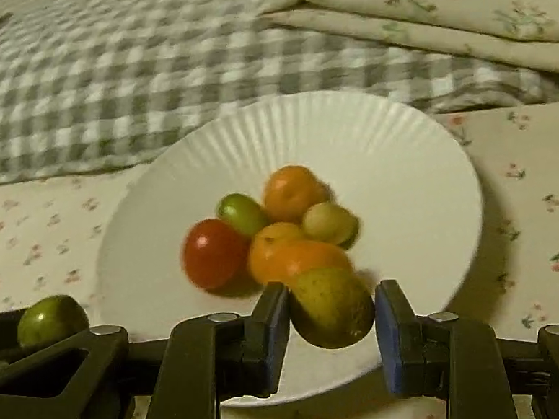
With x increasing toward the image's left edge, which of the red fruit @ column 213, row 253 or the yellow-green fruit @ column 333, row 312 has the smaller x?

the yellow-green fruit

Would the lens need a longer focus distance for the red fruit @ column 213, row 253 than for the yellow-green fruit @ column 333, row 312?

yes

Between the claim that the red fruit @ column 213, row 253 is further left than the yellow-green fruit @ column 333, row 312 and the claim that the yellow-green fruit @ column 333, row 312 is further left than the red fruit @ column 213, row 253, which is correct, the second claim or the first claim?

the first claim

